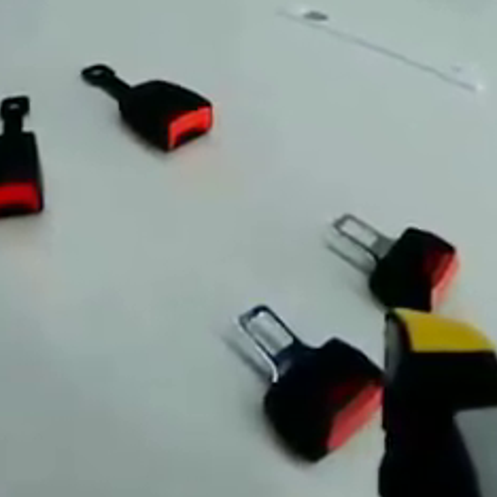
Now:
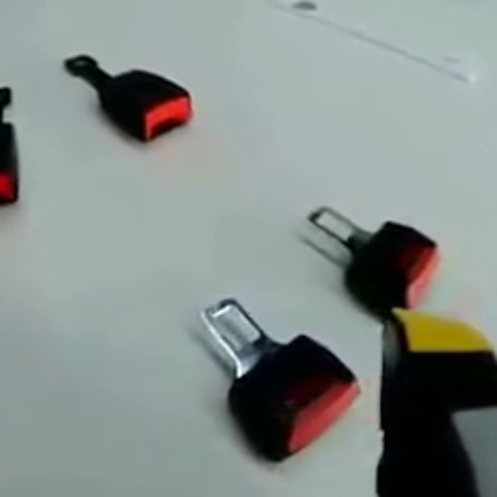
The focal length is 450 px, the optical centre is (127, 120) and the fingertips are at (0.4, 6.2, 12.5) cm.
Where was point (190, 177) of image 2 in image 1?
[211, 186]
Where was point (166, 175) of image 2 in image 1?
[189, 184]
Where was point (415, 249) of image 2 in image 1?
[436, 254]
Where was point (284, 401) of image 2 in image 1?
[322, 403]
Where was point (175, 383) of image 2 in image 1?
[206, 388]
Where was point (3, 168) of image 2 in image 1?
[27, 178]
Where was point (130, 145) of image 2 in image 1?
[152, 154]
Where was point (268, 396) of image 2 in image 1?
[304, 398]
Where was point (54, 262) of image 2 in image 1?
[83, 271]
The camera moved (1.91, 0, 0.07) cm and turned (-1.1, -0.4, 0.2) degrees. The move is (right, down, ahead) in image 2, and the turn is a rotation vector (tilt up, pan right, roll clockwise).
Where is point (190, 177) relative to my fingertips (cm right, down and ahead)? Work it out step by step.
Match in image 1: (211, 186)
Lens distortion: too large to triangulate
Estimated depth: about 31.6 cm
Right of the camera = (x - centre x) * depth / focal length = (190 - 127) * 31.6 / 450 = 4.4 cm
Down from the camera = (y - centre y) * depth / focal length = (177 - 120) * 31.6 / 450 = 4.0 cm
From the fingertips = (right, down, depth) - fingertips = (4.4, 4.0, 31.6) - (0.4, 6.2, 12.5) = (4.0, -2.2, 19.1) cm
Would the fingertips close on that exact spot? no
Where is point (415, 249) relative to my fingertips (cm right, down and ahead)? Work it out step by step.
Match in image 1: (436, 254)
Lens distortion: too large to triangulate
Estimated depth: about 20.9 cm
Right of the camera: about 16.3 cm
Down from the camera: about 7.3 cm
From the fingertips = (right, down, depth) - fingertips = (16.3, 7.3, 20.9) - (0.4, 6.2, 12.5) = (15.9, 1.1, 8.4) cm
Would the fingertips close on that exact spot? no
